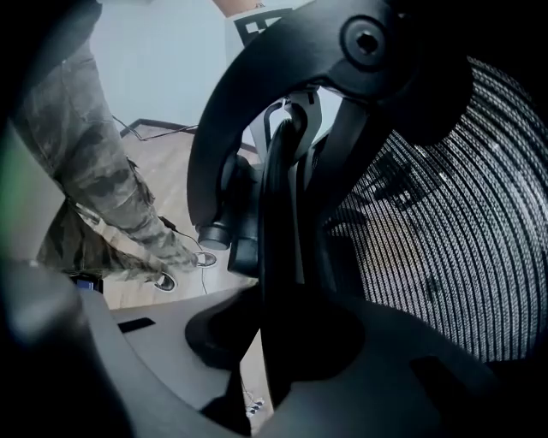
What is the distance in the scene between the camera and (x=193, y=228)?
2.885 ft

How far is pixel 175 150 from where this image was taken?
46.03 inches

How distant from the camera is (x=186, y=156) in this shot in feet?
3.918

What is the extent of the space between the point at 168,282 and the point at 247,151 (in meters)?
1.682

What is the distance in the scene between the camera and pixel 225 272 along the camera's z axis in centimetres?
83.0

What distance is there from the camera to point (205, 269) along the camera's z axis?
0.782 metres

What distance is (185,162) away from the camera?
114.6 centimetres

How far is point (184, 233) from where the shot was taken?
834 millimetres

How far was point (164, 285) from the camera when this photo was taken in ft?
1.945

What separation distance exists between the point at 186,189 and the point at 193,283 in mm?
795

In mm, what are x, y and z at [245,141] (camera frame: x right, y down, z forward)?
(-401, -1037, 1564)

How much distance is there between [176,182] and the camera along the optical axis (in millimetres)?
1001

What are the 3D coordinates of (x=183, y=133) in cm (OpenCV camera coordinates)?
(-125.0, -117.4, 136.0)

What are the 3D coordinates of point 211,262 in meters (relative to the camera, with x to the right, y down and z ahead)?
(-0.428, 0.289, 0.789)
